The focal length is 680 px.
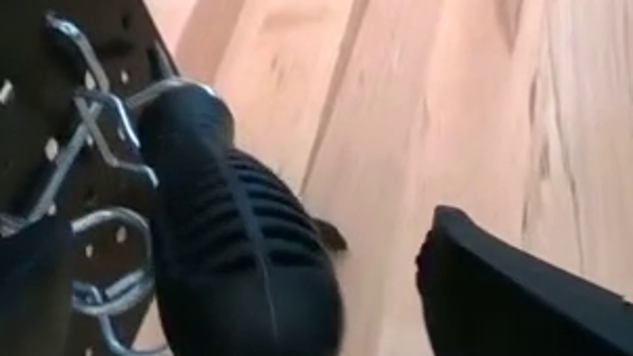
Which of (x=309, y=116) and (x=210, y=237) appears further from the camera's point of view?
(x=309, y=116)

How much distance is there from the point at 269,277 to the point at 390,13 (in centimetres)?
26.9

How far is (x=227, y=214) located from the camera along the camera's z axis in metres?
0.105

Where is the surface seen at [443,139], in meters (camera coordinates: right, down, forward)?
(0.052, -0.017, 0.300)

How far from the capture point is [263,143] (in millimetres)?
311

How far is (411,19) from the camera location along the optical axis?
13.35 inches

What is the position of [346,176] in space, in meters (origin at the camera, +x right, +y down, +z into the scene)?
(0.012, -0.001, 0.296)

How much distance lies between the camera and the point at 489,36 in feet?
1.070

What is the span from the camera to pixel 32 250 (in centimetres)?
8.3

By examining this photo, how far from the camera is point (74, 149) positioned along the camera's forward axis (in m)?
0.187

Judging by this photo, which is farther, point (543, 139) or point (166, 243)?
point (543, 139)

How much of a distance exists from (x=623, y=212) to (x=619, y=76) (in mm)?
65

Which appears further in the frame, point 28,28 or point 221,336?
point 28,28

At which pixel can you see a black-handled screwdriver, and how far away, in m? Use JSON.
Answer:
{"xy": [229, 258], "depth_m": 0.099}

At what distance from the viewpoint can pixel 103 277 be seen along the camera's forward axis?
8.37 inches

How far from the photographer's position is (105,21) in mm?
197

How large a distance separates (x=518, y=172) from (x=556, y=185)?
1.4 cm

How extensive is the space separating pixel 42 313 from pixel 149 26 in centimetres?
15.6
